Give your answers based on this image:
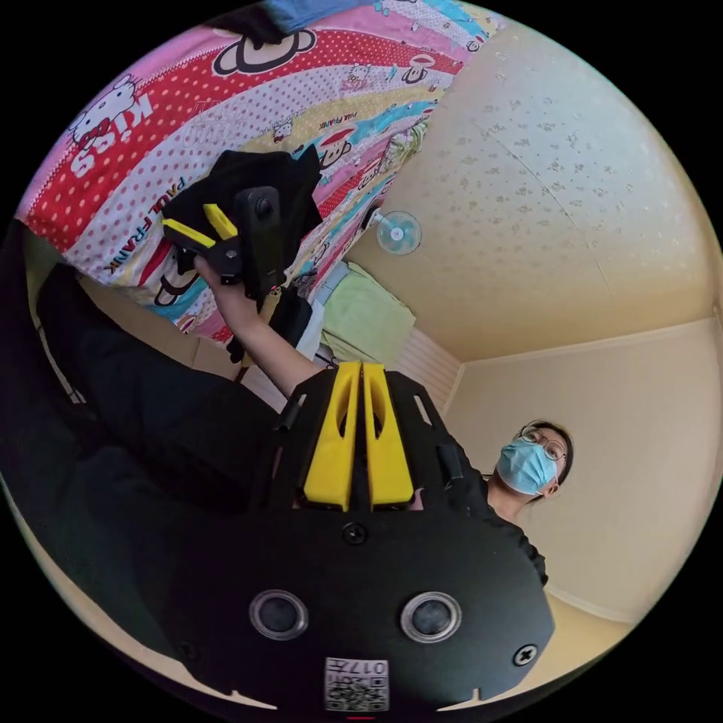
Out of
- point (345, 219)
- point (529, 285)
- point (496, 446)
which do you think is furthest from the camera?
point (496, 446)

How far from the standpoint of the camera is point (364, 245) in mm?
2287

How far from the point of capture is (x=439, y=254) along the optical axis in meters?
1.931

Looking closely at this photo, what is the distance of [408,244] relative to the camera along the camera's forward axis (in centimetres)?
162.4

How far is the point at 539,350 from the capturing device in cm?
224.4

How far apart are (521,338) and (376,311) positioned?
1960 mm

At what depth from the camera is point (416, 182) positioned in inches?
51.64

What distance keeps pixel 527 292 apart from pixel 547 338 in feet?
2.488

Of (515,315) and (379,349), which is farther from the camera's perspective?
(379,349)

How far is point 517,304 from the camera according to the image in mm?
1900

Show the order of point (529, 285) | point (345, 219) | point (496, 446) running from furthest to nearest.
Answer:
point (496, 446)
point (529, 285)
point (345, 219)

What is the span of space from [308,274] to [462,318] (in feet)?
7.266

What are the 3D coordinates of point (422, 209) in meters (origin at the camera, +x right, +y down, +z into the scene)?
(0.523, -1.435, 1.543)

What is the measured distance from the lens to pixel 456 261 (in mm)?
1896

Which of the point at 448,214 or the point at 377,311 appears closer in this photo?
the point at 448,214

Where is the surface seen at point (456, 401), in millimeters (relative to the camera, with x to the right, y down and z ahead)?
(1561, 529, 3408)

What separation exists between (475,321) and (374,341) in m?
1.374

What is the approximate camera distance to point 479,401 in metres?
2.927

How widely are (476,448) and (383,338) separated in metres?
1.993

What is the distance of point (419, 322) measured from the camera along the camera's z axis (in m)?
3.231

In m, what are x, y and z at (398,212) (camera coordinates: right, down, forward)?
(0.285, -1.337, 1.505)

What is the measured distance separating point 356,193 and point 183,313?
1120mm

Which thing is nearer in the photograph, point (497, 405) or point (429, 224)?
point (429, 224)
